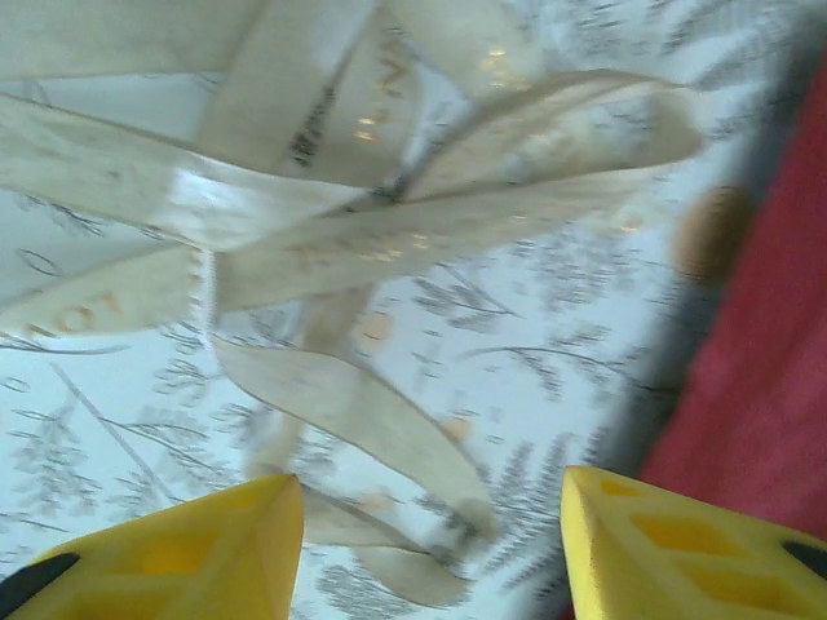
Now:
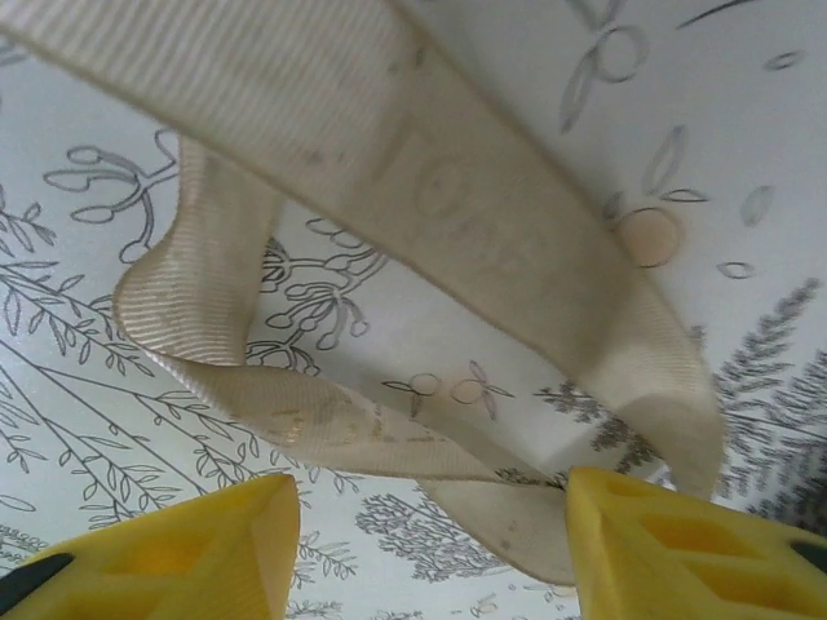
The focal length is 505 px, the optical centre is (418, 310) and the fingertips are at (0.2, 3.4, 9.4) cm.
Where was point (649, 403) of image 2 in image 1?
[470, 503]
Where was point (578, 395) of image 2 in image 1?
[434, 500]
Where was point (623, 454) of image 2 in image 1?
[462, 532]
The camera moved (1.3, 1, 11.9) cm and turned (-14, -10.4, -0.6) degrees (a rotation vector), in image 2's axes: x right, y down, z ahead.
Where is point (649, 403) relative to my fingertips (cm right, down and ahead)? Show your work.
Match in image 1: (470, 503)
Lens distortion: small
Without the rotation = (470, 503) rotated by (14, 10.4, 0.6) degrees = (558, 376)
Shift in x = 558 - 649 = -91 px
Pixels from centre = 558 - 418 = 140 px
Depth = (focal length × move right - pixels from centre × move ahead) / shift = (505 × 1.3 - 140 × 11.9) / (-91) = (656.5 - 1666) / (-91) = -1009.5 / (-91) = 11.1 cm
Right of the camera = (x - centre x) × depth / focal length = (649 - 418) × 11.1 / 505 = 5.1 cm
Down from the camera = (y - centre y) × depth / focal length = (403 - 310) × 11.1 / 505 = 2.0 cm
From the fingertips = (right, down, depth) - fingertips = (5.1, 2.0, 11.1) - (0.2, 3.4, 9.4) = (4.9, -1.4, 1.7) cm
Between the fingers? no
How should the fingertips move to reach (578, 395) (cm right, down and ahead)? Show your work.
Match in image 1: (434, 500)
Lens distortion: small
Without the rotation = (434, 500) rotated by (14, 10.4, 0.6) degrees = (523, 371)
Shift in x = 523 - 578 = -55 px
Pixels from centre = 523 - 418 = 105 px
Depth = (focal length × move right - pixels from centre × move ahead) / shift = (505 × 1.3 - 105 × 11.9) / (-55) = (656.5 - 1249.5) / (-55) = -593 / (-55) = 10.8 cm
Right of the camera = (x - centre x) × depth / focal length = (578 - 418) × 10.8 / 505 = 3.4 cm
Down from the camera = (y - centre y) × depth / focal length = (395 - 310) × 10.8 / 505 = 1.8 cm
From the fingertips = (right, down, depth) - fingertips = (3.4, 1.8, 10.8) - (0.2, 3.4, 9.4) = (3.2, -1.6, 1.4) cm
Between the fingers? no
